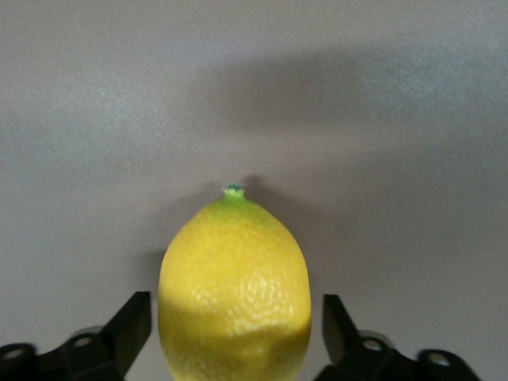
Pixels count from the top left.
- How far are the fingers' ends from the lemon? Answer in millimetres.
- ~64mm.
